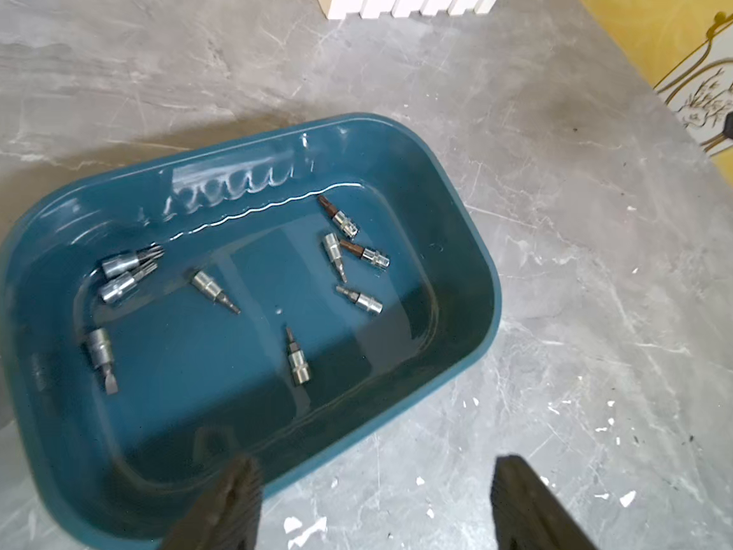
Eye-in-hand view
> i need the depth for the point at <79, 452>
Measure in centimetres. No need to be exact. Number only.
21
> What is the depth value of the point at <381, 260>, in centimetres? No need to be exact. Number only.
31
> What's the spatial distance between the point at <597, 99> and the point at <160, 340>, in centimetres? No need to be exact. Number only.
50
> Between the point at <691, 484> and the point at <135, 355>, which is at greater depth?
point at <691, 484>
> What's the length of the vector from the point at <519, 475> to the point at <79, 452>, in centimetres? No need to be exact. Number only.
21
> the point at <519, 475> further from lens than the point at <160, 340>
no
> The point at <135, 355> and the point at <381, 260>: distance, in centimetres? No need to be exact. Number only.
17
